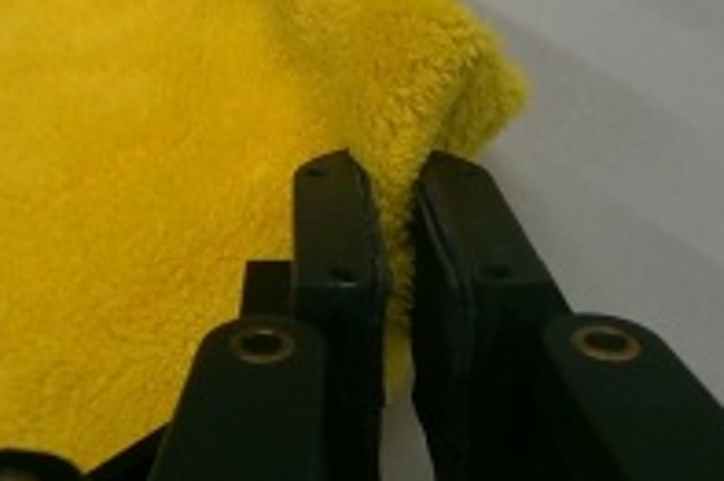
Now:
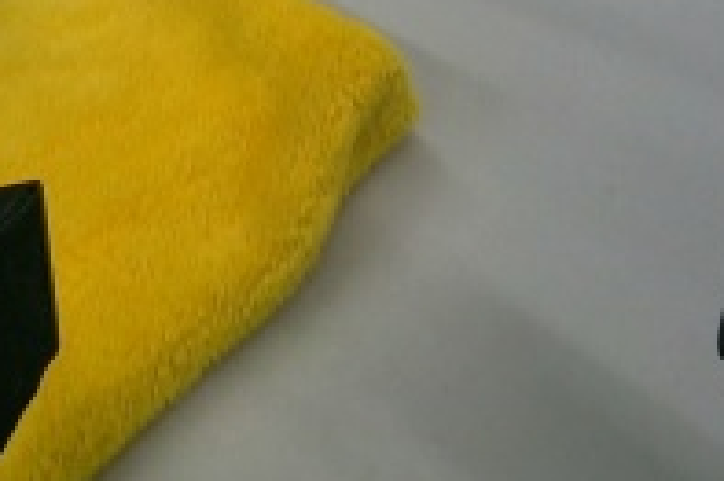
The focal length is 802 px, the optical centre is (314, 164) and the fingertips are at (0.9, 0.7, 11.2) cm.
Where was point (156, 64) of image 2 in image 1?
[210, 61]
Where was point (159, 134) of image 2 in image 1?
[222, 166]
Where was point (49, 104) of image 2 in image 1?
[73, 115]
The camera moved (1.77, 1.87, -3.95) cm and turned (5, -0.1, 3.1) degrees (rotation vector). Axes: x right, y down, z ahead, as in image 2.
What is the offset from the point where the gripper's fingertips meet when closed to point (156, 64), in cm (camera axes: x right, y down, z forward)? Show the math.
Same point in image 1: (210, 61)
Lens distortion: small
Without the rotation = (210, 61) rotated by (-5, 0.1, -3.1) degrees = (209, 137)
Disparity in y = 137 − 64 = 73 px
Pixels from centre = 137 − 164 = -27 px
Depth = (focal length × move down − pixels from centre × move ahead) ÷ disparity = (802 × 1.87 − (-27) × (-3.95)) ÷ 73 = (1499.74 − 106.65) ÷ 73 = 1393.09 ÷ 73 = 19.1 cm
Right of the camera = (x − centre x) × depth ÷ focal length = (156 − 314) × 19.1 ÷ 802 = -3.8 cm
Down from the camera = (y − centre y) × depth ÷ focal length = (64 − 164) × 19.1 ÷ 802 = -2.4 cm
From the fingertips = (right, down, depth) − fingertips = (-3.8, -2.4, 19.1) − (0.9, 0.7, 11.2) = (-4.7, -3.1, 7.9) cm
Is that point where the fingertips would close? no
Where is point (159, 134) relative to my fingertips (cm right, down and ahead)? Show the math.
Same point in image 1: (222, 166)
Lens distortion: small
Without the rotation = (222, 166) rotated by (-5, 0.1, -3.1) degrees = (225, 241)
Disparity in y = 241 − 134 = 107 px
Pixels from centre = 241 − 164 = 77 px
Depth = (focal length × move down − pixels from centre × move ahead) ÷ disparity = (802 × 1.87 − 77 × (-3.95)) ÷ 107 = (1499.74 − (-304.15)) ÷ 107 = 1803.89 ÷ 107 = 16.9 cm
Right of the camera = (x − centre x) × depth ÷ focal length = (159 − 314) × 16.9 ÷ 802 = -3.3 cm
Down from the camera = (y − centre y) × depth ÷ focal length = (134 − 164) × 16.9 ÷ 802 = -0.6 cm
From the fingertips = (right, down, depth) − fingertips = (-3.3, -0.6, 16.9) − (0.9, 0.7, 11.2) = (-4.2, -1.3, 5.7) cm
Is that point where the fingertips would close? no
